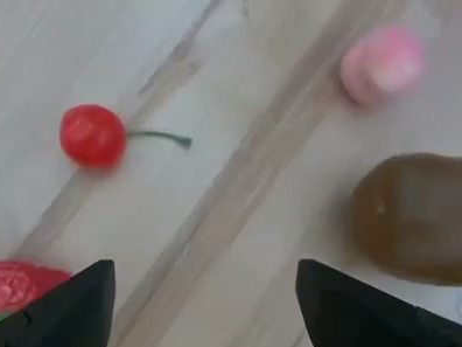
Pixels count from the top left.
my fingertips and the stem: how far apart (centimetres)? Reply in plain English.

The stem sits 7.4 cm from the gripper's fingertips.

my fingertips and the brown kiwi: how far apart (centimetres)? Reply in plain English.

The brown kiwi sits 8.9 cm from the gripper's fingertips.

my fingertips and the strawberry: how far apart (centimetres)? Reply in plain English.

The strawberry sits 6.6 cm from the gripper's fingertips.

